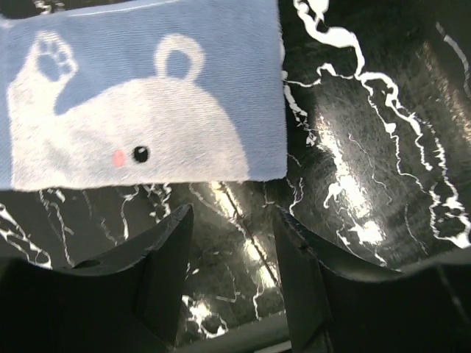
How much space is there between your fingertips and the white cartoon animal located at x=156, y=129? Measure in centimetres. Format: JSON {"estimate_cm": 9.8}
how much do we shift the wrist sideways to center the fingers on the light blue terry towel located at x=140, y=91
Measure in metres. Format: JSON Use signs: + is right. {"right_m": -0.068}
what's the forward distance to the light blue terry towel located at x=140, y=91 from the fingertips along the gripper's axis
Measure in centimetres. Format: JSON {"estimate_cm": 9.9}
